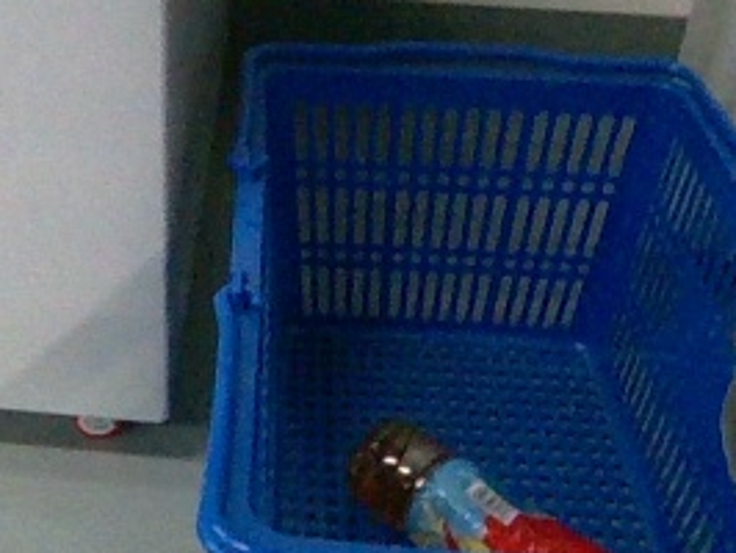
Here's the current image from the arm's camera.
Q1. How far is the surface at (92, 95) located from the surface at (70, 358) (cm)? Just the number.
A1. 19.9

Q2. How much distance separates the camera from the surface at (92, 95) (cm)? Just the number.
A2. 61.7

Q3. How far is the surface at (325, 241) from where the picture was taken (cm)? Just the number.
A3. 90.6

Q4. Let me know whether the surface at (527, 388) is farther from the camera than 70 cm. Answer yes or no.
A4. Yes.

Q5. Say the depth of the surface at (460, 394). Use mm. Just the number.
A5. 896

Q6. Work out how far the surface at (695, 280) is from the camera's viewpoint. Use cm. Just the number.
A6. 78.4

